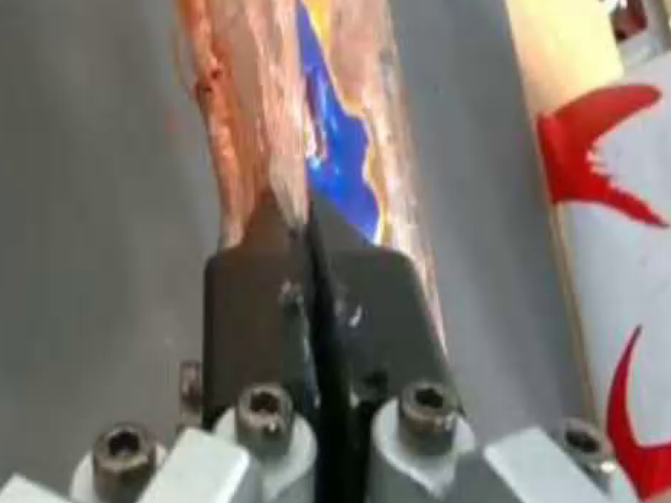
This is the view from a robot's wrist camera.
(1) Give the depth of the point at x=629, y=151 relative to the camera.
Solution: The point at x=629, y=151 sits about 0.482 meters away.
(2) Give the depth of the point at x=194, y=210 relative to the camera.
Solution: The point at x=194, y=210 sits about 0.212 meters away.
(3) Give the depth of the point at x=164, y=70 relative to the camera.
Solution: The point at x=164, y=70 sits about 0.216 meters away.
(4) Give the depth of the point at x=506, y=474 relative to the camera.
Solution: The point at x=506, y=474 sits about 0.083 meters away.
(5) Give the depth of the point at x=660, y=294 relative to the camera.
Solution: The point at x=660, y=294 sits about 0.434 meters away.
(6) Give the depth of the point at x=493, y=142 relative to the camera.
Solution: The point at x=493, y=142 sits about 0.462 meters away.
